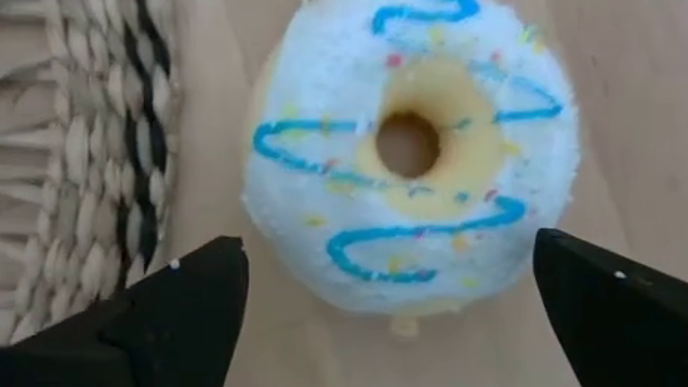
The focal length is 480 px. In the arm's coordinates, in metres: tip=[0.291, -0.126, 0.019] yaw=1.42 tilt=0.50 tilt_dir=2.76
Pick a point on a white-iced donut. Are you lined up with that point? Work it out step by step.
White-iced donut: at (402, 245)
Where the gripper would land: (394, 247)
Offset right in the image ≈ -0.001 m
Offset up in the image ≈ 0.001 m
Image right, in the arm's axes = (cos(yaw), sin(yaw)) = (cos(1.42), sin(1.42)) = (0.150, 0.989)
Image up, in the arm's axes = (-sin(yaw), cos(yaw)) = (-0.989, 0.150)
Move = offset right × image right + offset up × image up = -0.001 × (0.150, 0.989) + 0.001 × (-0.989, 0.150) = (-0.001, -0.001) m
Target = tip + move = (0.291, -0.126) + (-0.001, -0.001) = (0.290, -0.127) m
Length of the move = √((-0.001)² + (-0.001)²) = 0.001 m
Lined up (within 0.02 m)? 0.001 < 0.02, so yes
